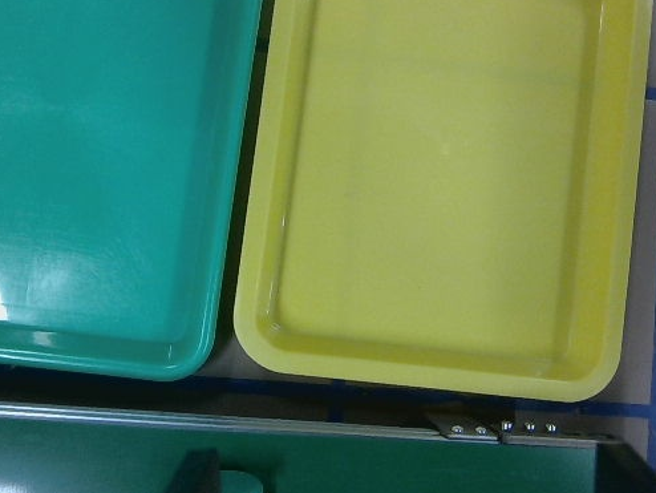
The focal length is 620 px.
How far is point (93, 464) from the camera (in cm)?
34.6
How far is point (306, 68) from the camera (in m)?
0.433
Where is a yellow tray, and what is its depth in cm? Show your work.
Location: (441, 206)
Endpoints: (259, 129), (636, 168)
Size in pixels = √((636 - 259)² + (168 - 129)²) = 379 px
Real size ≈ 26.1 cm
Depth = focal length × real size / size in pixels = 620 × 26.1 / 379 = 42.7 cm
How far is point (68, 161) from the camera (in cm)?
41.3
